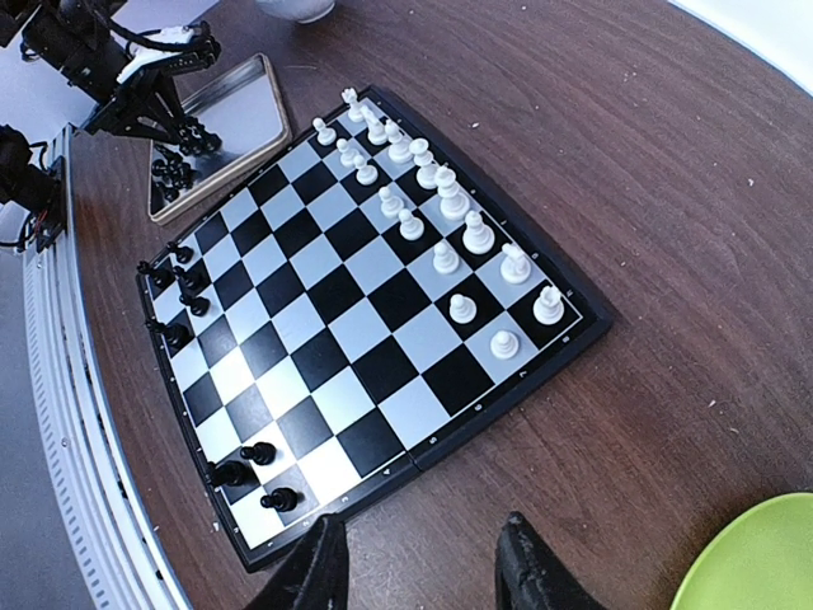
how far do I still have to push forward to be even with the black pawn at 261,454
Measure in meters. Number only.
0.129
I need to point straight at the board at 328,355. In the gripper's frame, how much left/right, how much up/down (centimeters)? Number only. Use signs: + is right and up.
-5.6, -5.2
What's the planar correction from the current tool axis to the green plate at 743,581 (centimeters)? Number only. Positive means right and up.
19.5, -13.2
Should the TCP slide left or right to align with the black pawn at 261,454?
left
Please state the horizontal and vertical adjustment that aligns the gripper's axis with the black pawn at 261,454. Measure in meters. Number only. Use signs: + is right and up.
-0.099, -0.103
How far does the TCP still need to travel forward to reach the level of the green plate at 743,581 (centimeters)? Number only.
2.3
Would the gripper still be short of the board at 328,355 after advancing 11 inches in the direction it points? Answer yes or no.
No
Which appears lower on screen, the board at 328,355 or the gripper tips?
The gripper tips
